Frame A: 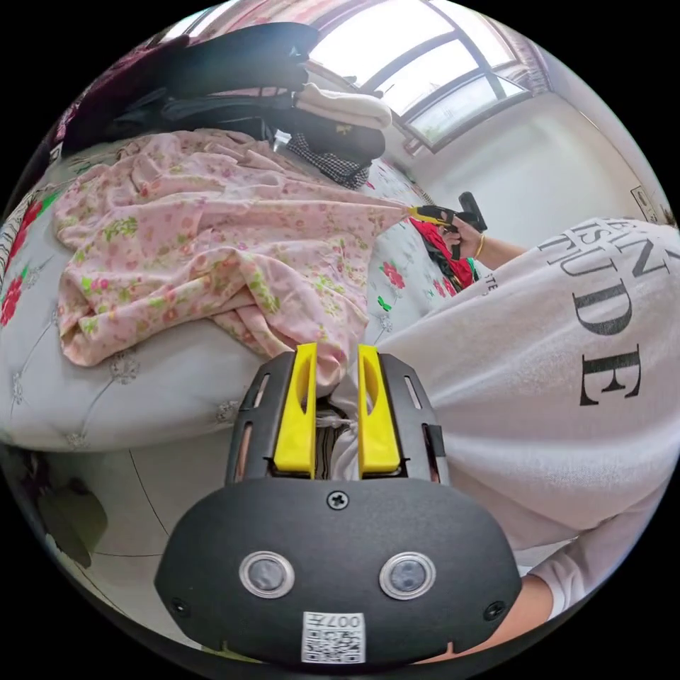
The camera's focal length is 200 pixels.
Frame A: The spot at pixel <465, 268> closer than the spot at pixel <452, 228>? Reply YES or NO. NO
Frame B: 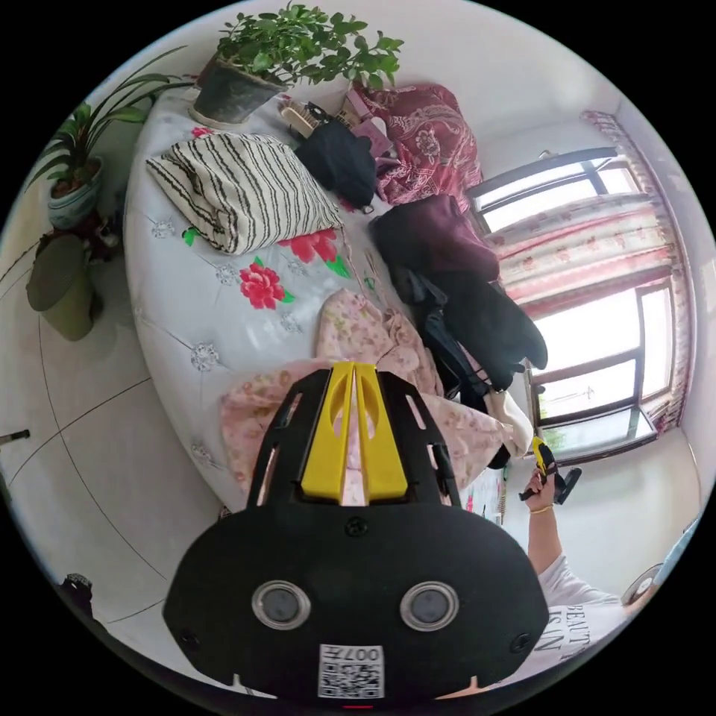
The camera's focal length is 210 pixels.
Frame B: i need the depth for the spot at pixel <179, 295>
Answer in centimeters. 20.1 centimetres
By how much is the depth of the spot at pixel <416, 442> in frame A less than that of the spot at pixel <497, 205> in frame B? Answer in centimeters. 131.9 centimetres
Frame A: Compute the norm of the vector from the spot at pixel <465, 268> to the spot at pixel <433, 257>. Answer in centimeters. 27.1 centimetres
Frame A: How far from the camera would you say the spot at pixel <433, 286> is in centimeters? 69.3 centimetres
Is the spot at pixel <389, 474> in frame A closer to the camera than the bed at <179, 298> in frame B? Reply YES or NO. YES
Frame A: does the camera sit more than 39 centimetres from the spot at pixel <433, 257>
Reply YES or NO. YES
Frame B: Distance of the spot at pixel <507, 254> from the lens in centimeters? 135.6 centimetres
